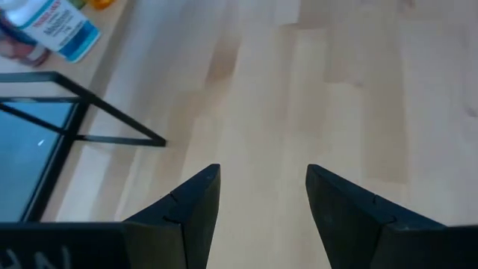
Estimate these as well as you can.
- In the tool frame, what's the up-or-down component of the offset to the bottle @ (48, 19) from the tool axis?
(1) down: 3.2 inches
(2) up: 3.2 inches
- (2)
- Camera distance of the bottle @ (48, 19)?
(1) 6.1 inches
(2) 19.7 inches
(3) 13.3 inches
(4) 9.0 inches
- (4)
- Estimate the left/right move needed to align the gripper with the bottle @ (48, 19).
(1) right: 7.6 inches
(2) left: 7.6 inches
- (2)
